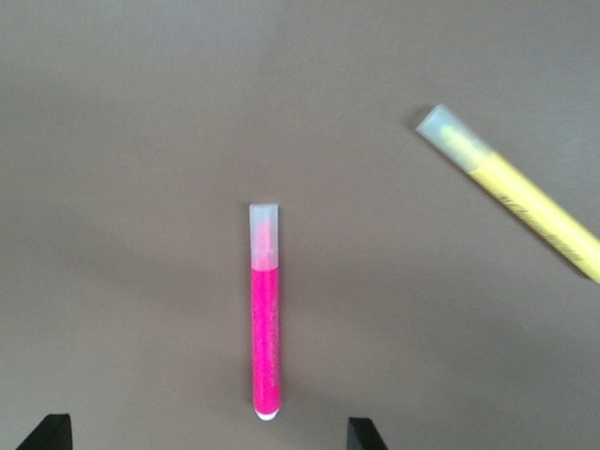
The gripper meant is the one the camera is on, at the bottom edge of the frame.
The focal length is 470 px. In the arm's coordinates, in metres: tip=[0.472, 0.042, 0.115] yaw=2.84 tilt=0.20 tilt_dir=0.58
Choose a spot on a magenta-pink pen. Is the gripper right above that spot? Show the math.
Magenta-pink pen: at (264, 279)
Spot straight below the gripper: (250, 306)
Gap right in the picture ≈ 0.010 m
Gap up in the picture ≈ 0.019 m
Picture right, in the arm's axes = (cos(yaw), sin(yaw)) = (cos(2.84), sin(2.84)) = (-0.955, 0.297)
Picture up, in the arm's axes = (-sin(yaw), cos(yaw)) = (-0.297, -0.955)
Move = gap right · picture right + gap up · picture up = 0.010 · (-0.955, 0.297) + 0.019 · (-0.297, -0.955) = (-0.015, -0.015) m
Goal = tip + move = (0.472, 0.042) + (-0.015, -0.015) = (0.457, 0.027) m
Distance to move = √((-0.015)² + (-0.015)²) = 0.021 m
Lined up (within 0.02 m)? 0.021 ≥ 0.02, so no
